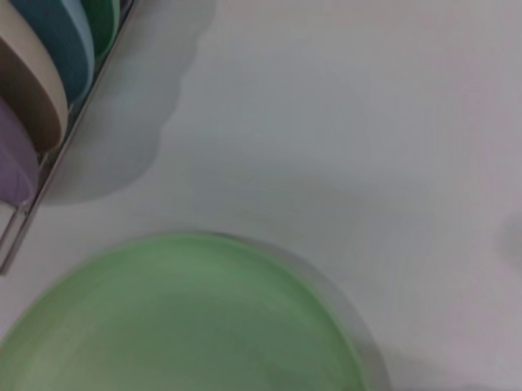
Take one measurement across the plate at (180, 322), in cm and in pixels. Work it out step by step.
True size ~ 16.8 cm
Edge pixels: (25, 312), (329, 312)
Apparent size = 329 - 25 = 304 px
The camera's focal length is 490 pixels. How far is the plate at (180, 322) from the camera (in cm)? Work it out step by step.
Depth = focal length * true size / apparent size = 490 * 16.8 / 304 = 27.1 cm
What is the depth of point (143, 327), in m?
0.275
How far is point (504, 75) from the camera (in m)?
0.288
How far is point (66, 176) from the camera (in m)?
0.319
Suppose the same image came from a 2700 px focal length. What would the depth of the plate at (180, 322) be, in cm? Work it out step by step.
Depth = focal length * true size / apparent size = 2700 * 16.8 / 304 = 149.2 cm
